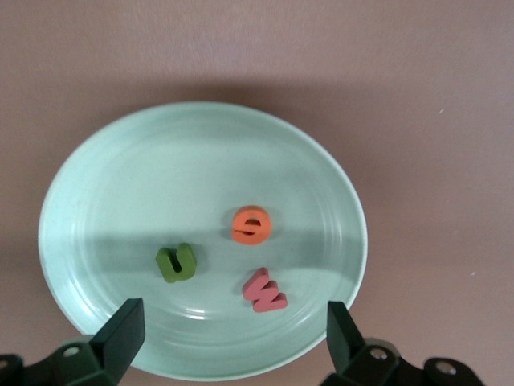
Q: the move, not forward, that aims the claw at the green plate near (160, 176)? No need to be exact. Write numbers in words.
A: Left fifty millimetres, then up sixty-seven millimetres.
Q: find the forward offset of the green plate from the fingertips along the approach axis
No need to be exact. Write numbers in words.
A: Thirty-six millimetres.
